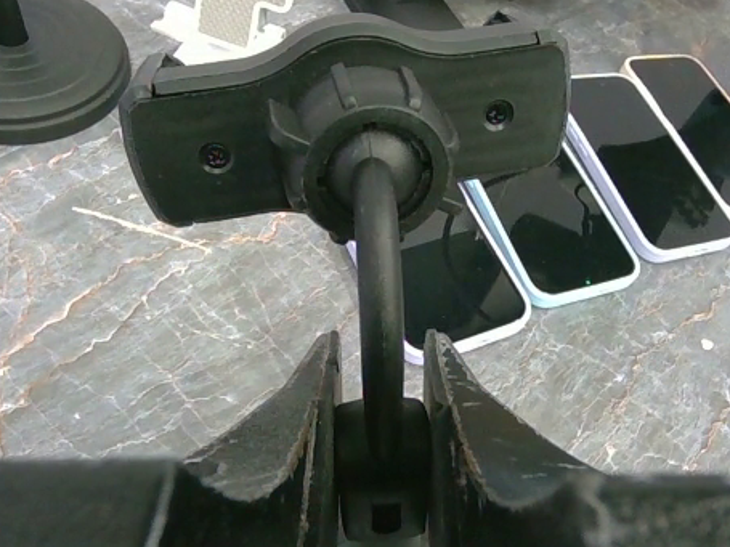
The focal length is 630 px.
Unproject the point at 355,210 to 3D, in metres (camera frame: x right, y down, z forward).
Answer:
(-0.001, -0.010, 0.096)

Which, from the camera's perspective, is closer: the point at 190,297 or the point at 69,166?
the point at 190,297

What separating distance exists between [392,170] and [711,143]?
40.9 centimetres

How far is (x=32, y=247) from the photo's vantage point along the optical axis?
0.296 meters

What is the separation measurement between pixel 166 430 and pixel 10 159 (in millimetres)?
164

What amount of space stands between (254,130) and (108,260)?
22.0 centimetres

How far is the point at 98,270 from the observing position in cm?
29.6

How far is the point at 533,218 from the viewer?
35.2cm

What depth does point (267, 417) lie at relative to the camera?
0.096 metres

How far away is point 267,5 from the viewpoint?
1.068 feet

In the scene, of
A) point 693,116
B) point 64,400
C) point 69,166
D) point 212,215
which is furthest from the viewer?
point 693,116

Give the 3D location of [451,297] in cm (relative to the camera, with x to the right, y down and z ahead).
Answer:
(4.3, 1.2, 31.3)

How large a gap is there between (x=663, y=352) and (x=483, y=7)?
291 millimetres

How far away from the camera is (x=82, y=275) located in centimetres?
29.4

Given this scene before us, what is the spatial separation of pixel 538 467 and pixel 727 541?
0.043 metres

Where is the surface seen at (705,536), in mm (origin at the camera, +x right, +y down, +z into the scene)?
(18, 14, 31)

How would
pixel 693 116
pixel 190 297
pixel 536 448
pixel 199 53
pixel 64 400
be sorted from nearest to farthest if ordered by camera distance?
pixel 536 448, pixel 64 400, pixel 190 297, pixel 199 53, pixel 693 116

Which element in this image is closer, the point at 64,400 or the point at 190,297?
the point at 64,400

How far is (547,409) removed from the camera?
30.1cm

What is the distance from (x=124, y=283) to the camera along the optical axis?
0.296m

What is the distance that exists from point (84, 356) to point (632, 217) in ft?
1.001

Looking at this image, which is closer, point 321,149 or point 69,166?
point 321,149

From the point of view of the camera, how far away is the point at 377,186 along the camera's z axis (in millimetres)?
94
